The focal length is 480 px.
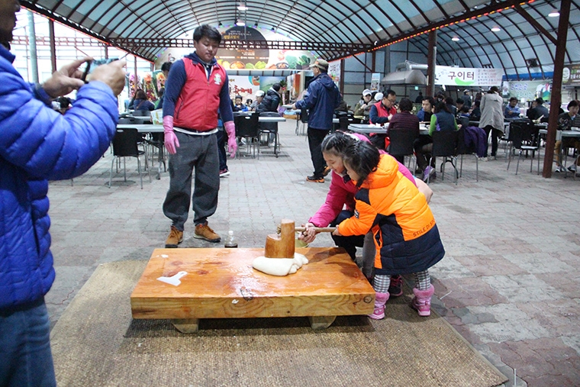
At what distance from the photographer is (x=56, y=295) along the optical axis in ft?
11.3

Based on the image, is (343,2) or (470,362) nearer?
(470,362)

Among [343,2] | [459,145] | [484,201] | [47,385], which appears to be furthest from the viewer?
[343,2]

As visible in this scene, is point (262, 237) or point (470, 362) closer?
point (470, 362)

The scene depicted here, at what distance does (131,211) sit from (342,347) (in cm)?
392

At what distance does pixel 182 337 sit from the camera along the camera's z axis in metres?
2.85

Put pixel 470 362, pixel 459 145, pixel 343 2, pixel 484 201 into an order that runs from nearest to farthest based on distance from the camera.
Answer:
pixel 470 362
pixel 484 201
pixel 459 145
pixel 343 2

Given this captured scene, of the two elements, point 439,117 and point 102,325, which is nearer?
point 102,325

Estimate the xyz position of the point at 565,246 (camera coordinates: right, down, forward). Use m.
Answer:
(2.75, 0.53, 4.82)

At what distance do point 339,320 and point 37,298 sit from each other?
208 centimetres

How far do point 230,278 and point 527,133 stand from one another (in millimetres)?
8700

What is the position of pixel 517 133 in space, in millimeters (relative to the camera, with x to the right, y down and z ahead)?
(4362, -1158, 9273)

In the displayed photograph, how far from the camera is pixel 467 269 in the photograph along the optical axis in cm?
414

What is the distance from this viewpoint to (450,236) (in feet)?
16.8

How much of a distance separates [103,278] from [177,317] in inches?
49.4

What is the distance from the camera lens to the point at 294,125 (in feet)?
71.4

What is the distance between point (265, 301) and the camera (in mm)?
2703

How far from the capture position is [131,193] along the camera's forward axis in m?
6.98

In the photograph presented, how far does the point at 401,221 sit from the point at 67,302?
7.70 feet

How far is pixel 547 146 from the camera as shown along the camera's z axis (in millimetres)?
9062

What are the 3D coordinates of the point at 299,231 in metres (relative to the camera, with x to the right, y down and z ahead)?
(0.07, 0.26, 3.30)

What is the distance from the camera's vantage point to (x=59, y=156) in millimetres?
1285

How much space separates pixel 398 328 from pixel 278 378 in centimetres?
95
